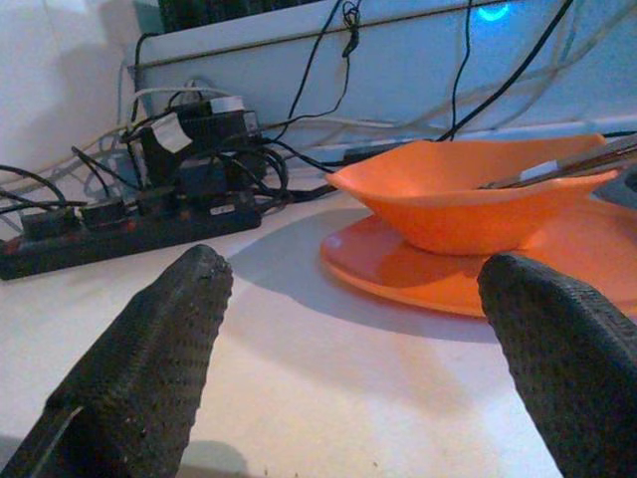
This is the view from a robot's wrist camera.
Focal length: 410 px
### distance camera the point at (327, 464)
14.6 cm

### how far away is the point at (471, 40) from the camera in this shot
52.0 cm

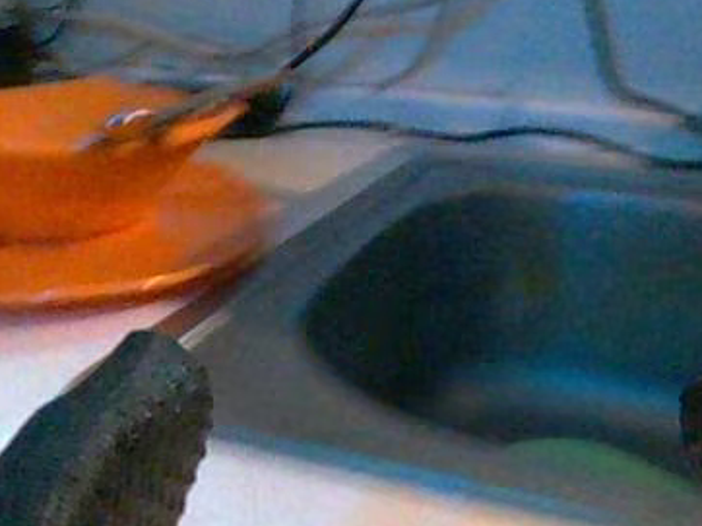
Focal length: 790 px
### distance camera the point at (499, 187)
54.6 cm

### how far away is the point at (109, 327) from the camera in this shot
31.8 cm

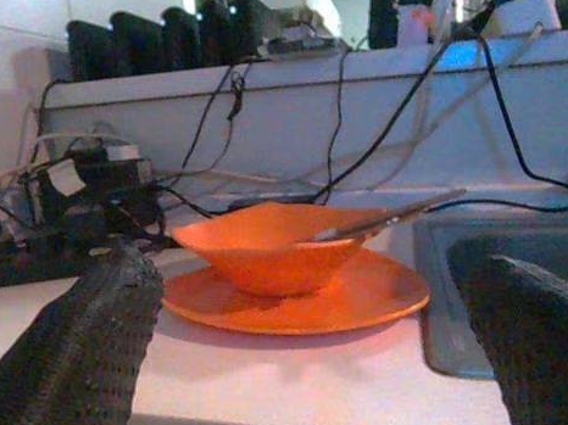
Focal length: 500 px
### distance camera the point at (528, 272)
8.5 cm

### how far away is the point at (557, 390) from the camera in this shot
7.1 cm

